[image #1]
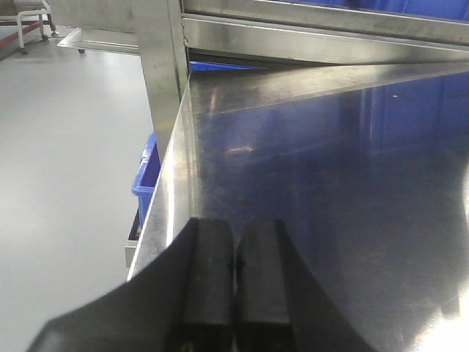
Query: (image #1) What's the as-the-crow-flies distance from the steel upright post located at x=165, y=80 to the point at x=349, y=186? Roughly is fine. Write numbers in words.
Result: thirty-five centimetres
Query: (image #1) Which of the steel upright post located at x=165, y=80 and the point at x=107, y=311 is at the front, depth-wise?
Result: the point at x=107, y=311
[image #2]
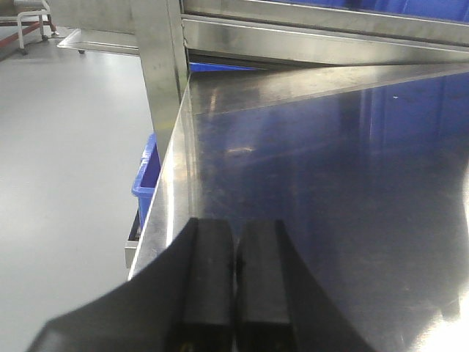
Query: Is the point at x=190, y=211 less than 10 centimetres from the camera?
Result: no
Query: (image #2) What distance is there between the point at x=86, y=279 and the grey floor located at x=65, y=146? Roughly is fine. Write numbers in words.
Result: ninety-four centimetres
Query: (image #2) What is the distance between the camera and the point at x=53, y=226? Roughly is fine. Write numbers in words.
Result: one hundred forty-six centimetres
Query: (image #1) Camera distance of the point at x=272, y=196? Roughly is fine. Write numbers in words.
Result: thirty centimetres
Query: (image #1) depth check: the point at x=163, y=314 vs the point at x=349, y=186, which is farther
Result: the point at x=349, y=186
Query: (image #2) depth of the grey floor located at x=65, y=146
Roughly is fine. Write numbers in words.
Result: one hundred ninety-five centimetres
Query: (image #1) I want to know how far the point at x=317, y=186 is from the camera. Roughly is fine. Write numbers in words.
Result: thirty-one centimetres
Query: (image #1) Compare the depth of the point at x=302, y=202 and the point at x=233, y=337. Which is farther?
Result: the point at x=302, y=202
